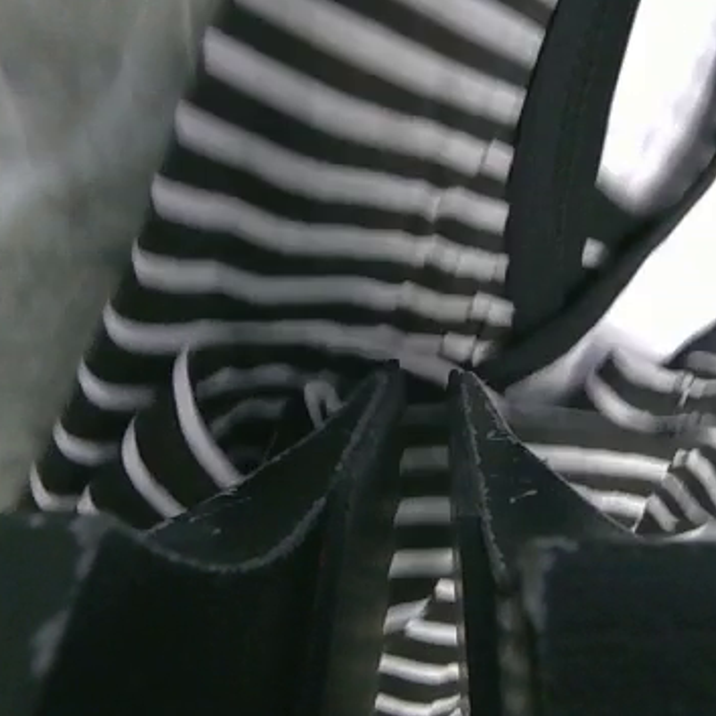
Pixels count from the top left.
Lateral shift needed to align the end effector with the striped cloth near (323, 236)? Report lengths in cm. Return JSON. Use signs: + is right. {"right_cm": -1.4}
